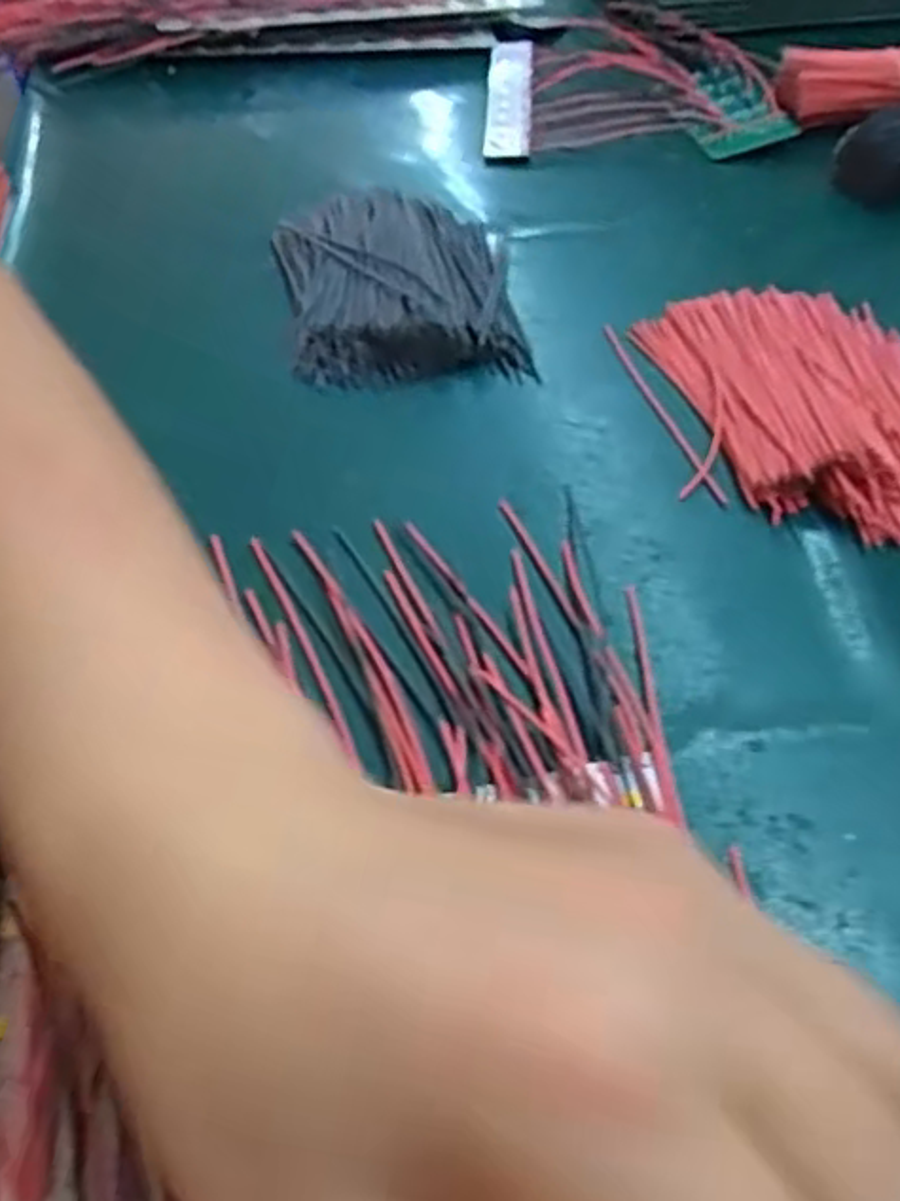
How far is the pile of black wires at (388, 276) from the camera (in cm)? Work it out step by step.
Edge pixels: (277, 268), (507, 268)
Real size ≈ 9.7 cm
Size in pixels = 507 − 277 = 230 px
Focal length ≈ 1080 px
Distance from the camera = focal length × real size / size in pixels = 1080 × 9.7 / 230 = 45.5 cm
